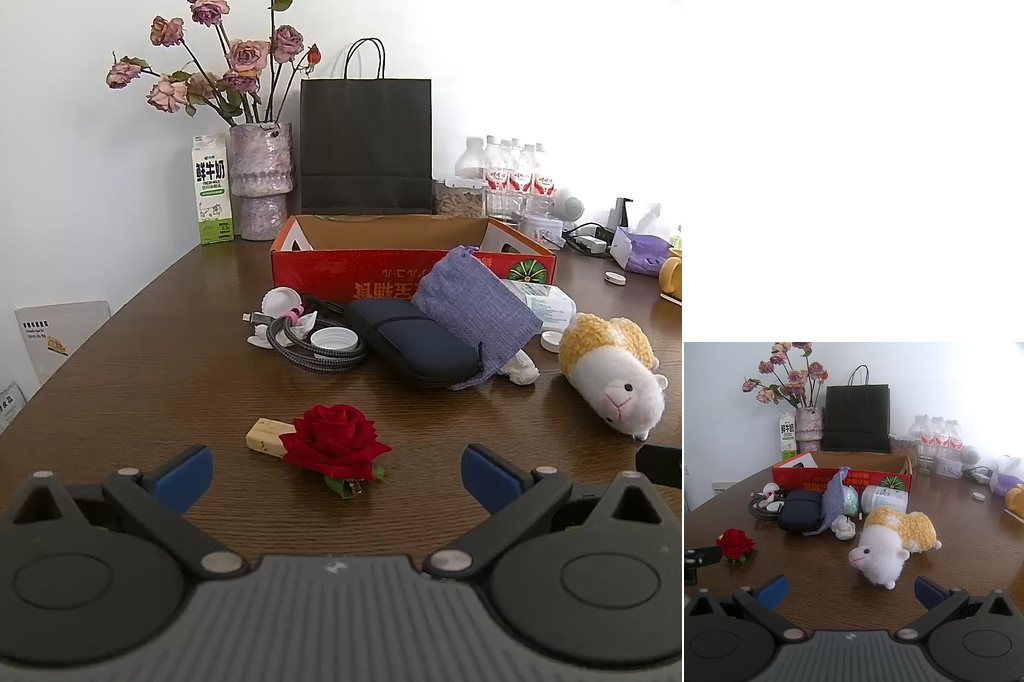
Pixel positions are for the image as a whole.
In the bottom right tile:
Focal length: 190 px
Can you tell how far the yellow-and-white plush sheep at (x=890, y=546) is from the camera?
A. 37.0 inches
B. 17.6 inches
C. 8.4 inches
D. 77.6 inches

C. 8.4 inches

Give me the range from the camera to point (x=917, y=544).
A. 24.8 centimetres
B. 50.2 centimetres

A. 24.8 centimetres

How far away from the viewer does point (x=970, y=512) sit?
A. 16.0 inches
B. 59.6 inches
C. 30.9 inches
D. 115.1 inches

A. 16.0 inches

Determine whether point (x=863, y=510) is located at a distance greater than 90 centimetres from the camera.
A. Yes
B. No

B. No

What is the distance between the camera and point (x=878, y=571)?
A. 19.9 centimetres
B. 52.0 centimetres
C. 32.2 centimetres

A. 19.9 centimetres

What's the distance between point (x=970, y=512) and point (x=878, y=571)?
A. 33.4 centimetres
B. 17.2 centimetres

A. 33.4 centimetres

